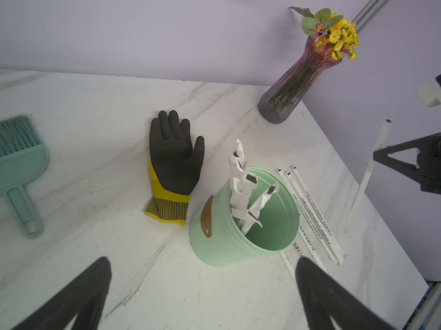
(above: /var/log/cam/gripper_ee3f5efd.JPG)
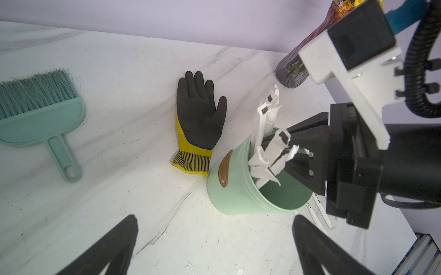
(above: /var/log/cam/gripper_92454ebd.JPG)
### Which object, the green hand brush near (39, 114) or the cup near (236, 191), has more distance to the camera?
The green hand brush

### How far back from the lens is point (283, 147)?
16.3 centimeters

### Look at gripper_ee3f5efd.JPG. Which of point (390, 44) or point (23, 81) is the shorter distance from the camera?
Point (23, 81)

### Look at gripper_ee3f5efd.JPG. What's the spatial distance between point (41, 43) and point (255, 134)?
52.2 centimeters

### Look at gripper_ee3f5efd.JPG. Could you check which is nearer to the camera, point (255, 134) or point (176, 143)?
Point (176, 143)

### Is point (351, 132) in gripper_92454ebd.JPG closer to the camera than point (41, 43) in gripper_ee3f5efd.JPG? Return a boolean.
True

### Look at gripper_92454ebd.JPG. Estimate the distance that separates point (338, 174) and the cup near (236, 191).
11.8 centimeters

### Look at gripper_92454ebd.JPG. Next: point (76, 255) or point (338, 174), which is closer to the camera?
Point (338, 174)

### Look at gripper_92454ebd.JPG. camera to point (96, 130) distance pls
27.4 centimeters

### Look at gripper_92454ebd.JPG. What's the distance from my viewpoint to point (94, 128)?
27.3 centimeters

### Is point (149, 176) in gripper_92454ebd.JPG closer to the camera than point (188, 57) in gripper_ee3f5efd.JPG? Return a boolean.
True

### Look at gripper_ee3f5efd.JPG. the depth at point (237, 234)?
20.8 centimeters

